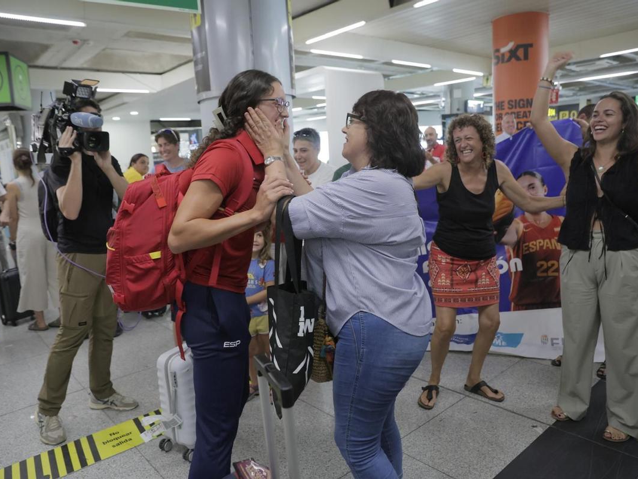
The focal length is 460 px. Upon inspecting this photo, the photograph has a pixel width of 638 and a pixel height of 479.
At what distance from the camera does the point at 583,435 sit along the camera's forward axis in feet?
7.87

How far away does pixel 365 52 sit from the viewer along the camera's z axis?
9211 mm

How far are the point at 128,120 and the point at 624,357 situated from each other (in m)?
17.2

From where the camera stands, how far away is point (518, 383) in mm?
3018

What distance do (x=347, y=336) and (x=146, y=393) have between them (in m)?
2.28

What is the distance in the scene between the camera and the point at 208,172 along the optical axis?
128cm

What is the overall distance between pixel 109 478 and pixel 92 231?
4.09ft

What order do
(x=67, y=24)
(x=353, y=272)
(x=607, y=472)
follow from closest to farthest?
(x=353, y=272), (x=607, y=472), (x=67, y=24)

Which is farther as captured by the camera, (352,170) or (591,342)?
(591,342)

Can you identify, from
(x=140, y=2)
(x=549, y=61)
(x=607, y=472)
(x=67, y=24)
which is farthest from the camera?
(x=67, y=24)

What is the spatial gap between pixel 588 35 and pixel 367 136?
11118 millimetres

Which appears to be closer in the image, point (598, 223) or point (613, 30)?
point (598, 223)

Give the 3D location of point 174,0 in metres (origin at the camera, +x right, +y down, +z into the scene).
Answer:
(-0.98, -1.62, 3.10)

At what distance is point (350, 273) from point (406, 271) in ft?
0.58

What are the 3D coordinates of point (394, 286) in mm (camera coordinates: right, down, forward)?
(220, 138, 1345)

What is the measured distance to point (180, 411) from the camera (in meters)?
2.27

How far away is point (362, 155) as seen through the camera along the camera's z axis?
1.42 m

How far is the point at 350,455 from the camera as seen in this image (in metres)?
1.42

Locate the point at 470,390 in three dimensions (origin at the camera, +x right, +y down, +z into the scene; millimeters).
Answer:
(956, 955, 2913)

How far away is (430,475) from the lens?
2.15 metres

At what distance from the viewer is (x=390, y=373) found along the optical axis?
1.34 meters

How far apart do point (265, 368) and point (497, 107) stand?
7.77m

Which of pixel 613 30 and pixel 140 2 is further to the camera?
pixel 613 30
